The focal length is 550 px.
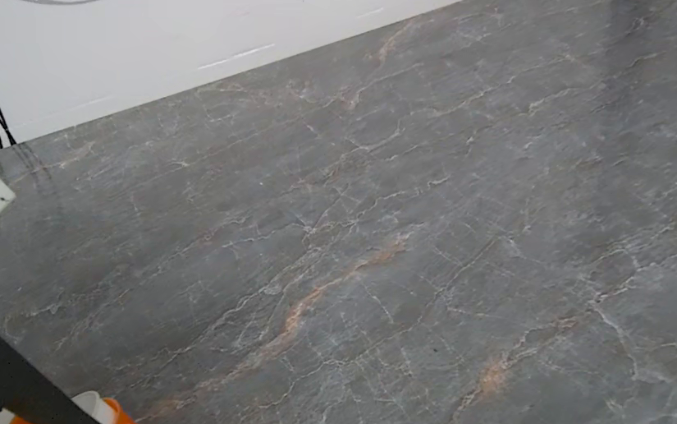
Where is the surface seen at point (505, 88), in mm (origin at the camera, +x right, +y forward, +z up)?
(124, 410, 82)

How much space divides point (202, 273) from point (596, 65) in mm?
308

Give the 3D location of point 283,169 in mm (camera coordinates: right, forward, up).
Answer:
(-37, 405, 25)

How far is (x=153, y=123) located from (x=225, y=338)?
257mm

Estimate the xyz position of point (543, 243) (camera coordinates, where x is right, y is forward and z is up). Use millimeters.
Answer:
(113, 293, -17)

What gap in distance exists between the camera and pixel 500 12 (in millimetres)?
494

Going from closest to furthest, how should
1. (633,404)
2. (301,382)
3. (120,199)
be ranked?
(633,404) < (301,382) < (120,199)

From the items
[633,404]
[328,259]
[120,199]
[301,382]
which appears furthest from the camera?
[120,199]

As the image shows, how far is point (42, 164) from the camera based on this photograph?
497 millimetres

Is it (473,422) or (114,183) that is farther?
(114,183)

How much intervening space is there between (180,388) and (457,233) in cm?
17.1

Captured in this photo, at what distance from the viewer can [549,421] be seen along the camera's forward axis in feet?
0.720

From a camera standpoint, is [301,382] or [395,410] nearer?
[395,410]

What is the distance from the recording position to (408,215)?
0.337 metres

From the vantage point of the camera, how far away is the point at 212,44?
1.786 ft

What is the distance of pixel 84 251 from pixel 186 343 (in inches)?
5.12

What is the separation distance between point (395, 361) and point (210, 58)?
14.82 inches

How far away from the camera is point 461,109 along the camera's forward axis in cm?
40.4

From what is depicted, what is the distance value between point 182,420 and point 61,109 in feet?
1.251

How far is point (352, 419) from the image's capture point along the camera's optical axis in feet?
0.807

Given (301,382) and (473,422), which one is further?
(301,382)

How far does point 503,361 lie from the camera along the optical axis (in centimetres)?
24.7

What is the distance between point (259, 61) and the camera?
55.7 cm
